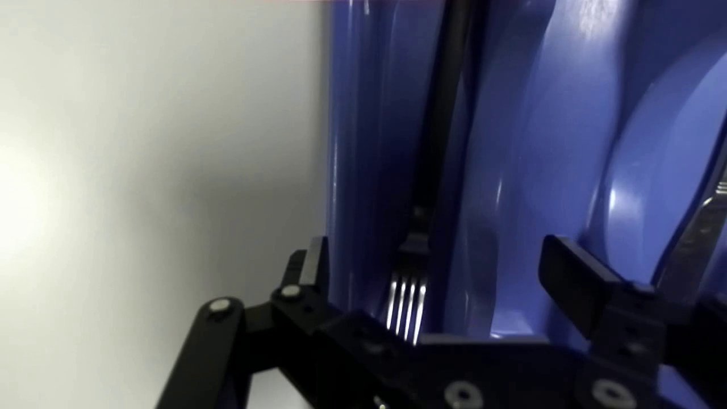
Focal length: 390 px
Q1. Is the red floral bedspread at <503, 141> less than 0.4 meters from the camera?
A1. not in frame

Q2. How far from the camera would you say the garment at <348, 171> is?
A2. no garment in view

